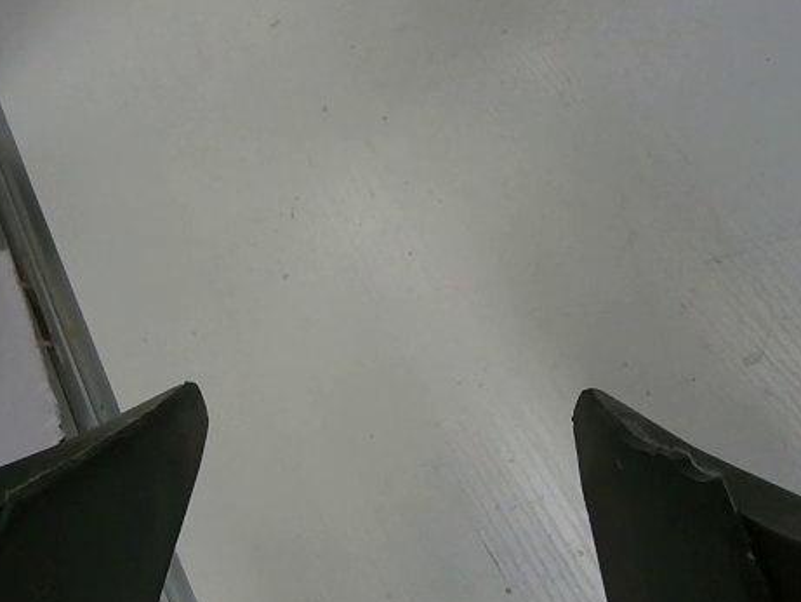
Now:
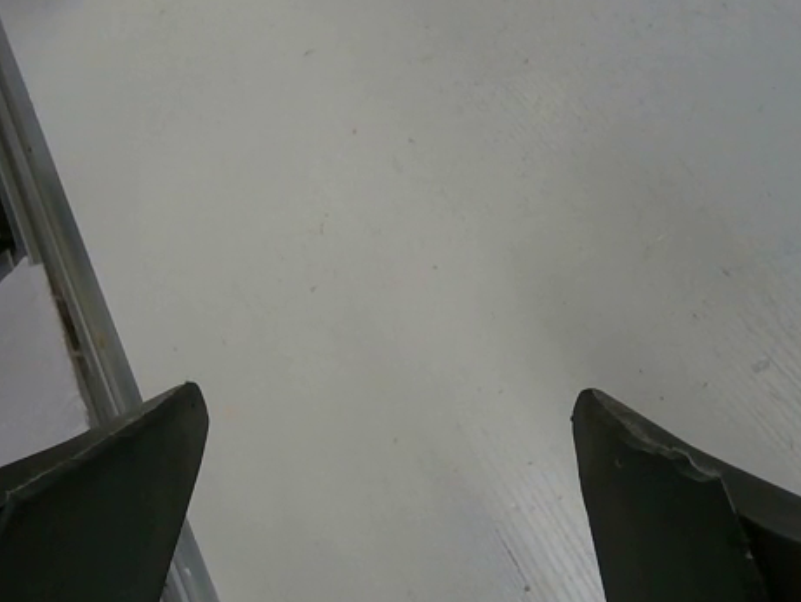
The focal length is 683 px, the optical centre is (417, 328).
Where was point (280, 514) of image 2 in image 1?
[256, 511]
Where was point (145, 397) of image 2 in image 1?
[123, 391]
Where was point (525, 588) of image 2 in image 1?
[506, 591]
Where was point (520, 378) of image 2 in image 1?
[500, 371]
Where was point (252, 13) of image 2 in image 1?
out of view
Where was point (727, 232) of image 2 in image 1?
[717, 216]
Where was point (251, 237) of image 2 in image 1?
[220, 222]
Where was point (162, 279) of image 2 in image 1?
[130, 266]
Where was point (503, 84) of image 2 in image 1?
[480, 56]
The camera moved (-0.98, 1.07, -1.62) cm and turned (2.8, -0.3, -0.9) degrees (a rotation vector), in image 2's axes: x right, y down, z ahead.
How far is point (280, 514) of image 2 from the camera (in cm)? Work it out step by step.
Match in image 1: (256, 511)
Lens distortion: small
With the camera's turn undone = (256, 511) rotated by (-2.8, 0.3, 0.9) degrees = (254, 544)
Shift in y = 544 − 514 = 30 px
Pixels from centre = 544 − 328 = 216 px
Depth = (focal length × move down − pixels from centre × move ahead) / shift = (683 × 1.07 − 216 × (-1.62)) / 30 = (730.81 − (-349.92)) / 30 = 1080.73 / 30 = 36.0 cm
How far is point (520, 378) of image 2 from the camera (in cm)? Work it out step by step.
Match in image 1: (500, 371)
Lens distortion: small
With the camera's turn undone = (500, 371) rotated by (-2.8, 0.3, 0.9) degrees = (503, 406)
Shift in y = 406 − 378 = 28 px
Pixels from centre = 406 − 328 = 78 px
Depth = (focal length × move down − pixels from centre × move ahead) / shift = (683 × 1.07 − 78 × (-1.62)) / 28 = (730.81 − (-126.36)) / 28 = 857.17 / 28 = 30.6 cm
